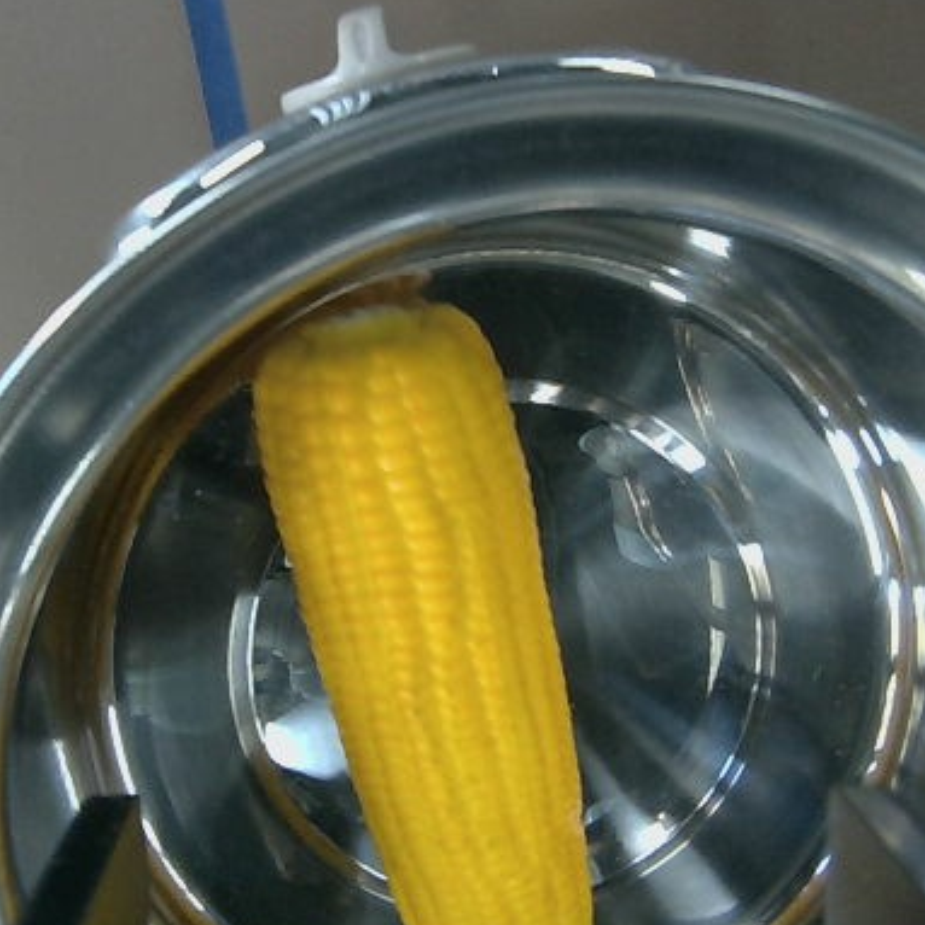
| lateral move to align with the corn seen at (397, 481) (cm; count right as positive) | -1.1 |
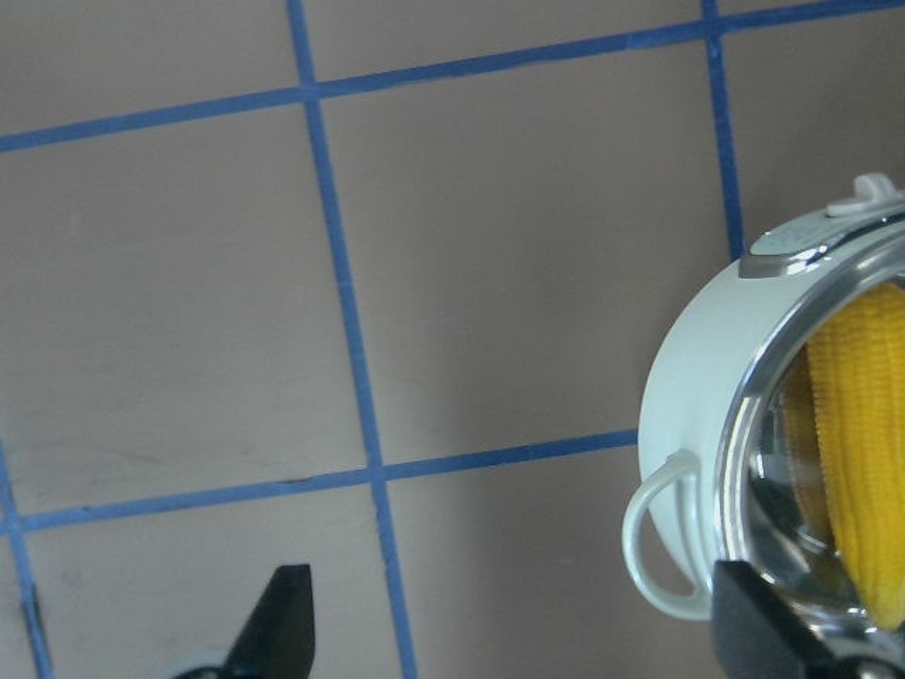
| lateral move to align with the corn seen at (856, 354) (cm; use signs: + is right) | 17.4 |
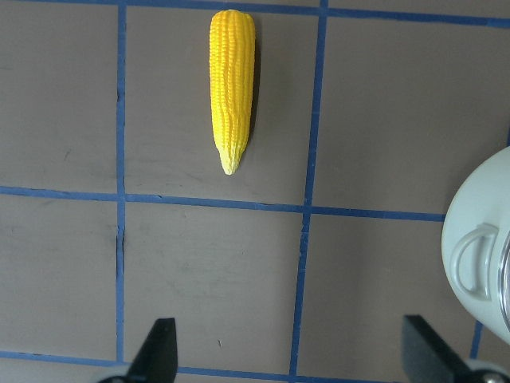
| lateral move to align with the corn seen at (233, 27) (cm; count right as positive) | -3.9 |
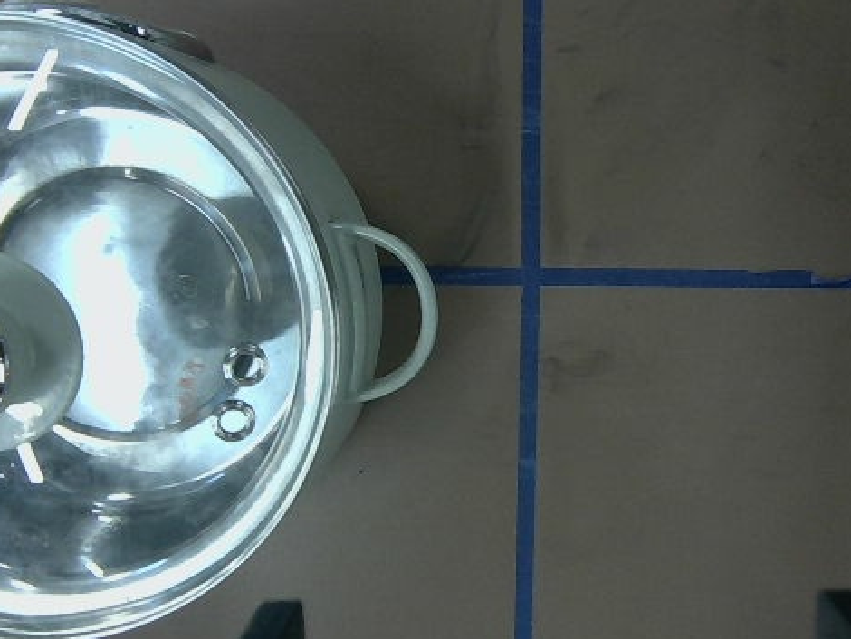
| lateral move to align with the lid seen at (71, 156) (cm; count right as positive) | -20.7 |
